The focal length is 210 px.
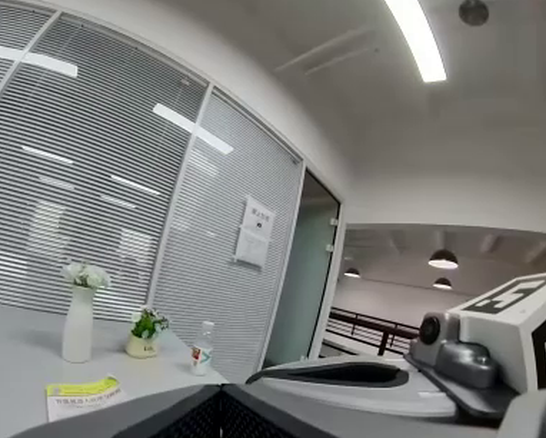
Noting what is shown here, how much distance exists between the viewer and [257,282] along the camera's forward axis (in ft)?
5.508

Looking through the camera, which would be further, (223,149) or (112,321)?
(223,149)

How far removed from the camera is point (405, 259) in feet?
12.877

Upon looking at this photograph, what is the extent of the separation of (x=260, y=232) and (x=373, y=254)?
3405mm

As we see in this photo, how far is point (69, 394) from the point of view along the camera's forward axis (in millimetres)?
223

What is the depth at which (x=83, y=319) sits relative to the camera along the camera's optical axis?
0.417m

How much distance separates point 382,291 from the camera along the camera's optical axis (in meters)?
4.103

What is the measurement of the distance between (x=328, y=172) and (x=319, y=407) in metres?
2.667

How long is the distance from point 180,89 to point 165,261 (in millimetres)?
1140

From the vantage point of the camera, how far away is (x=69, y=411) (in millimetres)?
181

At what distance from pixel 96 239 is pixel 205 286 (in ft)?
2.412

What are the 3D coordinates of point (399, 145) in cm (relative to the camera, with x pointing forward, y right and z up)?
(281.5, 166.9, 101.1)

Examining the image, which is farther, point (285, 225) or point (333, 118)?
point (333, 118)

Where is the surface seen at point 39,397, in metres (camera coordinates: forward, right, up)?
(0.172, -0.473, -0.345)

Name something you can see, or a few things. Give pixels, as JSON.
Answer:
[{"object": "strip light", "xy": [408, 12]}]

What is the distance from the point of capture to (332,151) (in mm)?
2714

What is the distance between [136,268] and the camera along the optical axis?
99.1 centimetres

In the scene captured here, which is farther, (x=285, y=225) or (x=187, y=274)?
(x=285, y=225)
